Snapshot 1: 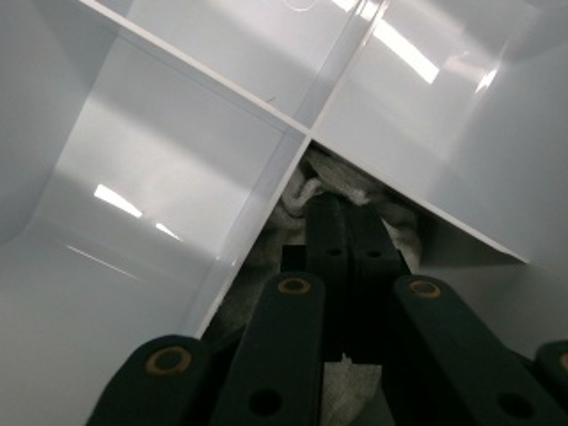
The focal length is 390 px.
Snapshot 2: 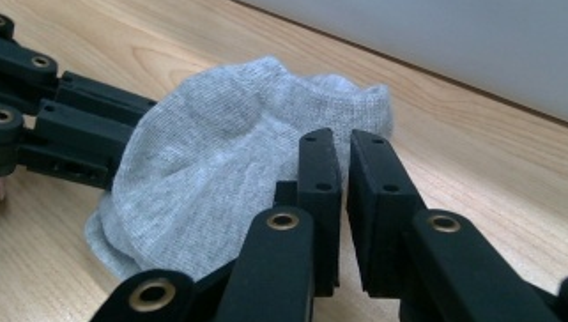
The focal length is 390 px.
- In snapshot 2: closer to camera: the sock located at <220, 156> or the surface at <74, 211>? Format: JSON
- {"estimate": "sock located at <220, 156>"}
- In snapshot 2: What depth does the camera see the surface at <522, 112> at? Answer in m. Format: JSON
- {"estimate_m": 0.153}
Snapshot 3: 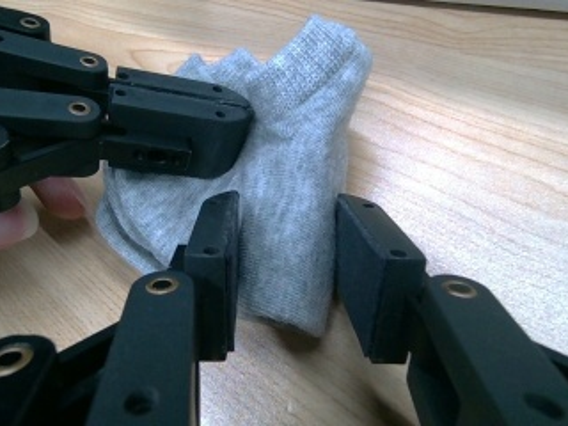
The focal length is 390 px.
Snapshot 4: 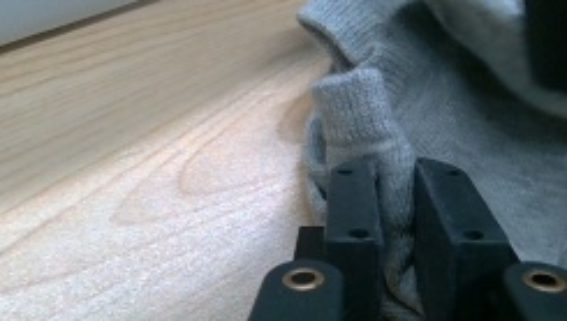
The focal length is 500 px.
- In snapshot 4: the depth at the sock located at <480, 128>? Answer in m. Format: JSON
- {"estimate_m": 0.106}
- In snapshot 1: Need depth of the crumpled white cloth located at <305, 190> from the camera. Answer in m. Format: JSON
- {"estimate_m": 0.105}
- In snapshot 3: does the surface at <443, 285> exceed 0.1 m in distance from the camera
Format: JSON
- {"estimate": false}
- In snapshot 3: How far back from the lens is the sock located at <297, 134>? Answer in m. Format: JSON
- {"estimate_m": 0.096}
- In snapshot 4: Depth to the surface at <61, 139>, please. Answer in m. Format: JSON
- {"estimate_m": 0.126}
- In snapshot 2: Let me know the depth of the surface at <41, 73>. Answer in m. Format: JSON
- {"estimate_m": 0.128}
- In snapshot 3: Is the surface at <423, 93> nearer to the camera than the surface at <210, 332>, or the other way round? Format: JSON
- {"estimate": "surface at <210, 332>"}
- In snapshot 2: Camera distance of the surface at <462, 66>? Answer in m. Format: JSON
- {"estimate_m": 0.153}
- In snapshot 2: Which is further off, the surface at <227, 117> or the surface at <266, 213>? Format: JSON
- {"estimate": "surface at <227, 117>"}
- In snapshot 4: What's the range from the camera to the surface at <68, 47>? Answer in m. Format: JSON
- {"estimate_m": 0.144}
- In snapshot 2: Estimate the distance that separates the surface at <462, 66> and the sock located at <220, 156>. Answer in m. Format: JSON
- {"estimate_m": 0.110}
